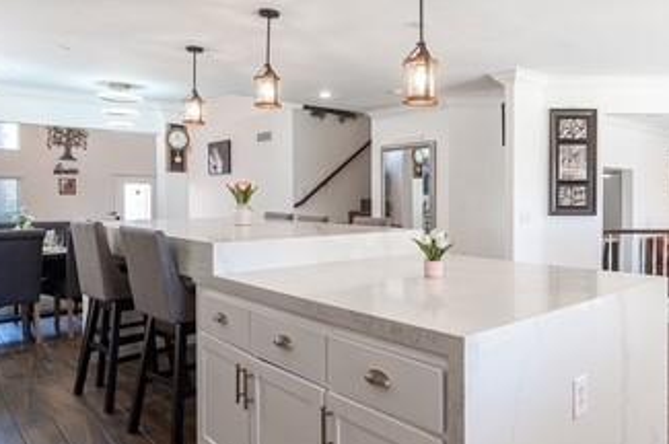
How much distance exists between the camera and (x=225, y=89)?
6612mm

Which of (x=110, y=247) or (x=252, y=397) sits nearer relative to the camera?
(x=252, y=397)

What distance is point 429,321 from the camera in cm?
145

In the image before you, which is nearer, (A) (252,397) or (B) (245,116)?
(A) (252,397)

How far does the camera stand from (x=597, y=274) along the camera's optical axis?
83.5 inches

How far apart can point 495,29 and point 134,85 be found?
445 centimetres

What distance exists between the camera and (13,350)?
5.05 metres

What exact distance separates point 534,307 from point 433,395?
0.44 metres

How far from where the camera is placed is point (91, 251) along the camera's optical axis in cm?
369

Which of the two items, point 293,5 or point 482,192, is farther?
point 482,192

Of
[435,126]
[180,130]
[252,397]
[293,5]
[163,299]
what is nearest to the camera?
[252,397]

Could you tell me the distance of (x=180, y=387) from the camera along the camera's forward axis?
281 centimetres

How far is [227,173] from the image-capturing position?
8809 mm

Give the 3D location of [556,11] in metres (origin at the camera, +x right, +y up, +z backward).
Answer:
(1.46, 1.38, -3.20)

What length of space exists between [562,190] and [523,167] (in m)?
0.51

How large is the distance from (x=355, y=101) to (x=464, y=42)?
3035mm

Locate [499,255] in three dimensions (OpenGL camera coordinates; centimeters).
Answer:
(199, -40, -607)

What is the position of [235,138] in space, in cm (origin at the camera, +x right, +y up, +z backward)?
(-138, 130, -865)

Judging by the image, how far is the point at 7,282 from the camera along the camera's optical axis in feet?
16.6

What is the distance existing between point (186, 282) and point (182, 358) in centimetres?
40

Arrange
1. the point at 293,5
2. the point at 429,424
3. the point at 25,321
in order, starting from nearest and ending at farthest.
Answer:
the point at 429,424
the point at 293,5
the point at 25,321

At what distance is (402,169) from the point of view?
280 inches

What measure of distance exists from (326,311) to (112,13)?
3121 millimetres
